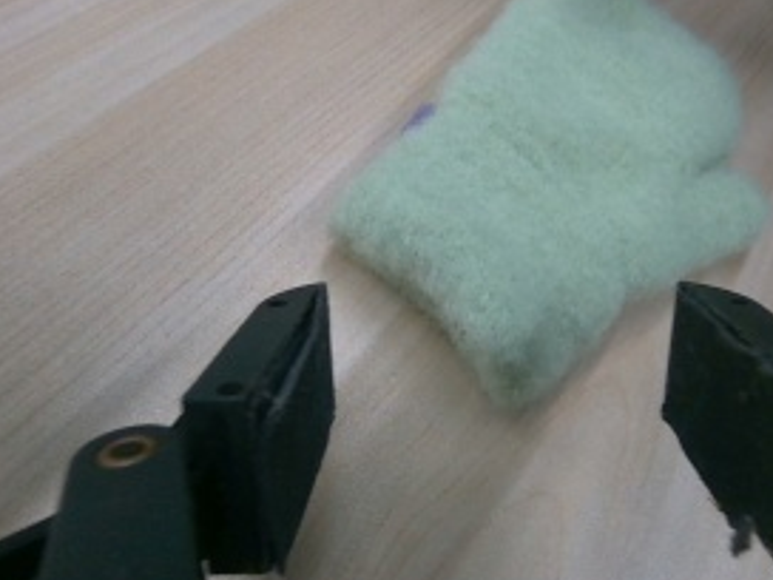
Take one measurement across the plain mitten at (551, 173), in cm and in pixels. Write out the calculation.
Real size ≈ 6.7 cm
Opposite edges: (450, 71), (663, 288)
Apparent size = √((663 − 450)² + (288 − 71)²) = 304 px
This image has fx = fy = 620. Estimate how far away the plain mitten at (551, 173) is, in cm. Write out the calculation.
Distance from the camera = focal length × real size / apparent size = 620 × 6.7 / 304 = 13.7 cm
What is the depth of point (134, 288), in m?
0.12
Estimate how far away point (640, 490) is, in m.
0.13
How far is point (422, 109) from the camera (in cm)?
15.6
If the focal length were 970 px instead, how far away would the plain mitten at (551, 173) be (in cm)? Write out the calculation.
Distance from the camera = focal length × real size / apparent size = 970 × 6.7 / 304 = 21.4 cm
